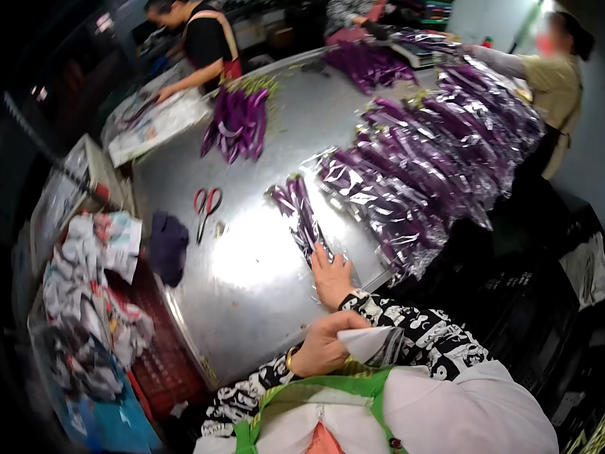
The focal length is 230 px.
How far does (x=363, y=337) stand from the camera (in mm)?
228

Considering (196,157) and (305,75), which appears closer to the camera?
(196,157)

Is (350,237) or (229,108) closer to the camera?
(350,237)

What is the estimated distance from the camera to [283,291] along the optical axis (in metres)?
0.585

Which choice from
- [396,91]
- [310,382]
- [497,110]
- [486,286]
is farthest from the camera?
[396,91]

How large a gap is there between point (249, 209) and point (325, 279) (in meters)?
0.328

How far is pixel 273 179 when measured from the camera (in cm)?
71.2

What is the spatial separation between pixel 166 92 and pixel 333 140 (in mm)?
843

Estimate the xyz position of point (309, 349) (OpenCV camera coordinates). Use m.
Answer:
(0.005, 0.153, 0.262)

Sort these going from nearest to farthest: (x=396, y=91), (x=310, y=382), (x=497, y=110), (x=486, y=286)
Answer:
(x=310, y=382) → (x=497, y=110) → (x=486, y=286) → (x=396, y=91)

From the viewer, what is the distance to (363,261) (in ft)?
1.893

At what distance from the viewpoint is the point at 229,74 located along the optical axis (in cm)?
88.0

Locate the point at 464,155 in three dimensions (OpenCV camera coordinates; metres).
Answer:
(0.423, -0.193, 0.485)

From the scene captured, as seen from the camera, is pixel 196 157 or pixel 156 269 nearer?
pixel 156 269

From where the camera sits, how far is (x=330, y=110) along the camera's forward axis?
2.682ft

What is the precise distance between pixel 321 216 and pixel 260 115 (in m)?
0.502

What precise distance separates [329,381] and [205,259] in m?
0.548

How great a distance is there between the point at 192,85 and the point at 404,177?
99.6 cm

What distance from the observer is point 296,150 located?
2.488ft

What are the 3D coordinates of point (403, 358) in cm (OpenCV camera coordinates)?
(17.4, 23.9, 34.2)

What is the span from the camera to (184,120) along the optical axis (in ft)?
2.937

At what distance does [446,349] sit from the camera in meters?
0.259

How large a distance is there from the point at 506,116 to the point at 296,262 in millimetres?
859
